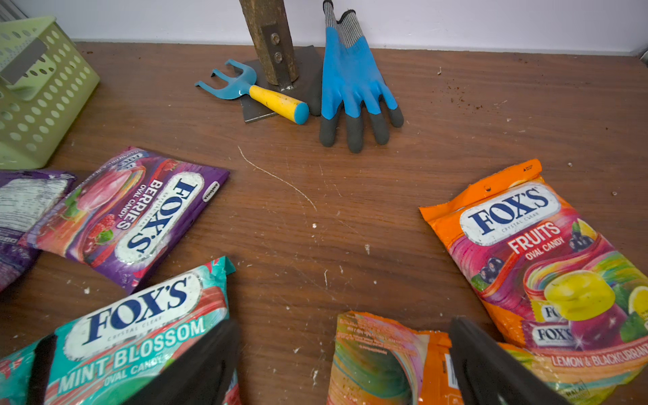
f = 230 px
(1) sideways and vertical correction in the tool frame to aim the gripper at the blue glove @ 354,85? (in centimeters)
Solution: Right: 2.5 cm; up: 8.5 cm.
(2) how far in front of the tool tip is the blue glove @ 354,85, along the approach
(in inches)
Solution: ~11.2 in.
